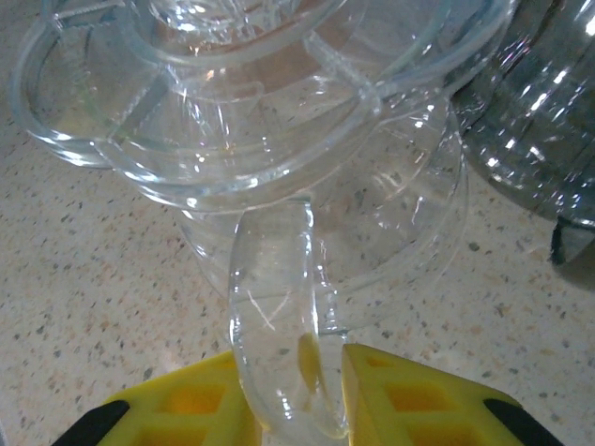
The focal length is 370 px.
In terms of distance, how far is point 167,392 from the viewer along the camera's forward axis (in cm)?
6.8

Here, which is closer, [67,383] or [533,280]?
[533,280]

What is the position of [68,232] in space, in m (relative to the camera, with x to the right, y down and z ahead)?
(-0.119, 0.005, 0.188)

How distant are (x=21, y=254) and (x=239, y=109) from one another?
138mm

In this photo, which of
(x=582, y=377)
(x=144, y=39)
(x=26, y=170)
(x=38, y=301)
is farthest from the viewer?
(x=144, y=39)

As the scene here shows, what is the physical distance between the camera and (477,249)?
13.6 cm

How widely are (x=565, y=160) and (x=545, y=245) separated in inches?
1.44

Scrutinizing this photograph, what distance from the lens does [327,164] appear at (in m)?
0.157

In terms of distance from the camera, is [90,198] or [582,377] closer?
[582,377]

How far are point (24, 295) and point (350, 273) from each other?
0.159 meters

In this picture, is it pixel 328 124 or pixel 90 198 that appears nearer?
pixel 328 124

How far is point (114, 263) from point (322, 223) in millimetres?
101

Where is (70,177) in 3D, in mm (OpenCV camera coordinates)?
(-127, -26, 205)

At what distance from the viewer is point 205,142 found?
0.628 feet

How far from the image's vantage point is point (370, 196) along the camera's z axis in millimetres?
151

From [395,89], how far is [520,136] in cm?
6.7

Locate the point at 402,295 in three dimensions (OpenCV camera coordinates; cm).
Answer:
(3.9, 2.7, 13.6)

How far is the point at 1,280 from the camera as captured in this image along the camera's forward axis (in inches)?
7.31

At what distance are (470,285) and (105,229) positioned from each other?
6.61 inches

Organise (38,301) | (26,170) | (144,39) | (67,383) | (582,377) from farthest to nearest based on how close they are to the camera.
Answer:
1. (144,39)
2. (26,170)
3. (38,301)
4. (67,383)
5. (582,377)

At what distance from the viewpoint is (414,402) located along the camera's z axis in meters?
0.071

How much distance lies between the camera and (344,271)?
142 millimetres

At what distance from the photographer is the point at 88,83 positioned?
0.768ft
